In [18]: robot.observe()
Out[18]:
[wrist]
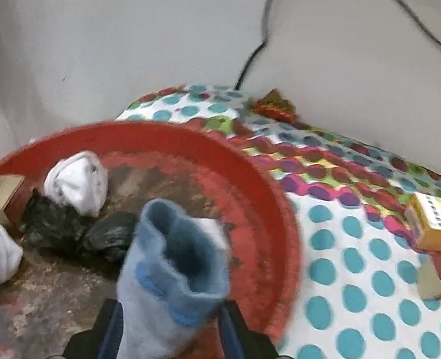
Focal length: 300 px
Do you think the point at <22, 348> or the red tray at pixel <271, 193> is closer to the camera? The point at <22, 348>.
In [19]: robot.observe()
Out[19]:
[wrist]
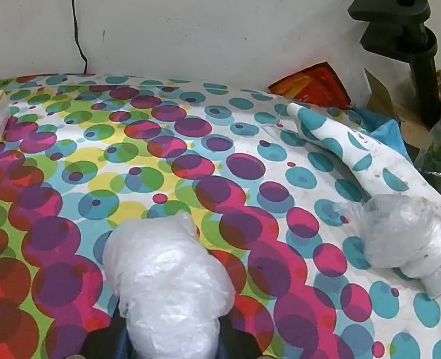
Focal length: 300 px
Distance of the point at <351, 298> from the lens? 143 mm.
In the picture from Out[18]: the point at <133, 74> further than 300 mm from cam Yes.
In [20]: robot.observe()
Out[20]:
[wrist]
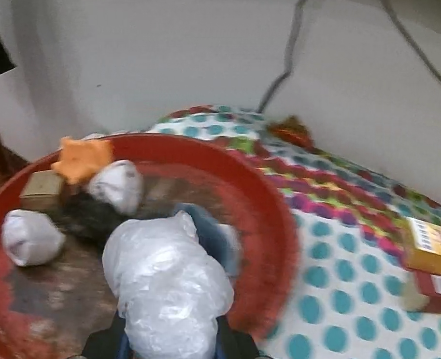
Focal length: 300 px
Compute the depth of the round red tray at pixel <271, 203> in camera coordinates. 297 mm.
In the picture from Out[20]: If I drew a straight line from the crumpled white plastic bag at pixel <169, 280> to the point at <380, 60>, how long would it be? 407 mm.
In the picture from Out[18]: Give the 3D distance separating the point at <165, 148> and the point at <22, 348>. 250 mm.
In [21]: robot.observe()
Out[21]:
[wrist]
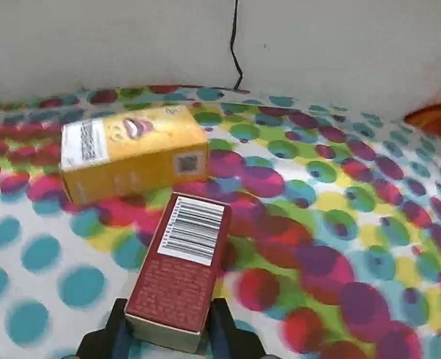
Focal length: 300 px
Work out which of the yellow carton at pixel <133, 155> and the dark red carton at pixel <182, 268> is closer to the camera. The dark red carton.
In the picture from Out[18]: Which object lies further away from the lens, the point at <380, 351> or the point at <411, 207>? The point at <411, 207>.
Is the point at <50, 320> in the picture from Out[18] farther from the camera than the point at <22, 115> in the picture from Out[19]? No.
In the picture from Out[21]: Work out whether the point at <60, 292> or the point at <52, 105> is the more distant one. The point at <52, 105>.
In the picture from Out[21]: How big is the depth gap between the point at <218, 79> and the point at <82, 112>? 40 mm.
